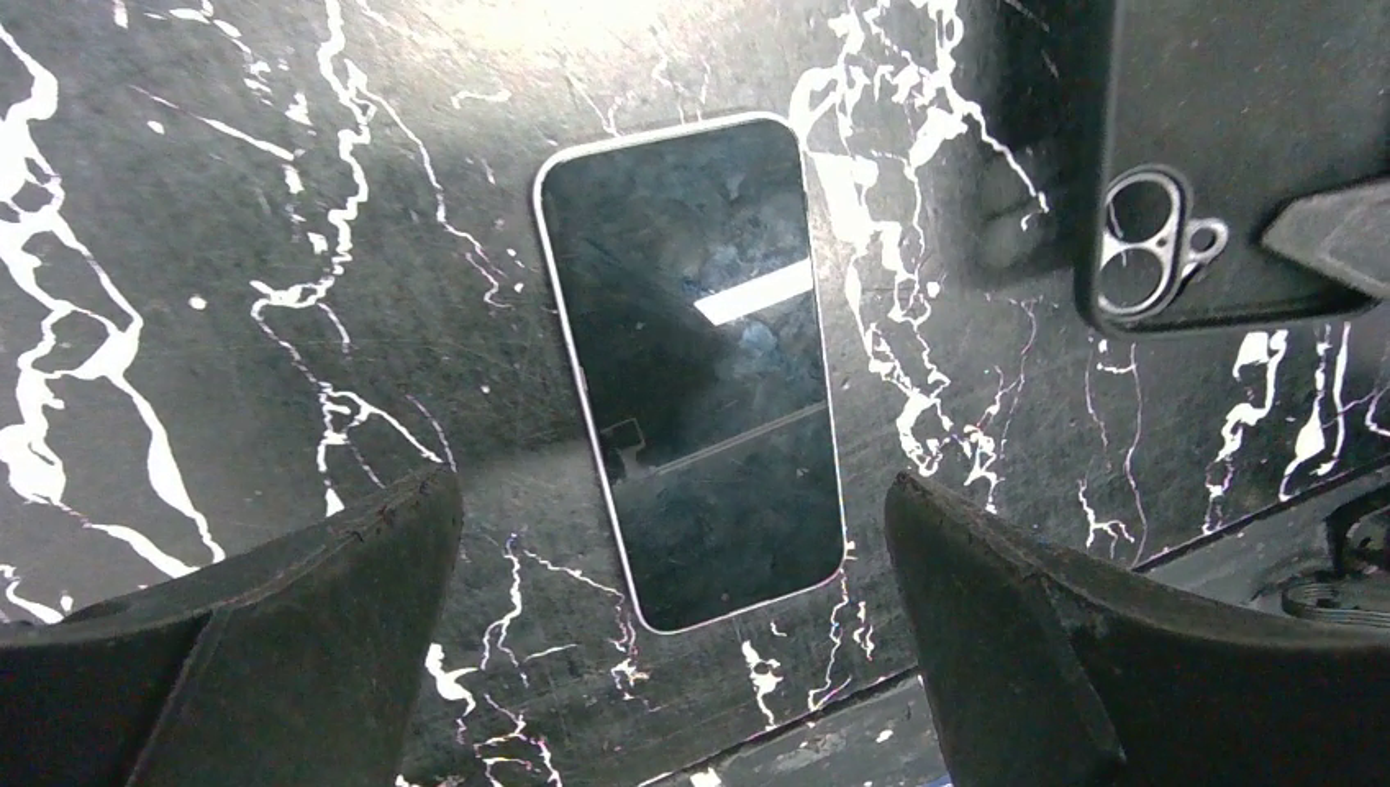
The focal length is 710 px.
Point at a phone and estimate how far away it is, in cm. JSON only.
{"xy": [667, 205], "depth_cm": 18.7}
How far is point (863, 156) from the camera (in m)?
0.196
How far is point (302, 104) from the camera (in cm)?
15.9
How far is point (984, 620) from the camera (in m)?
0.101
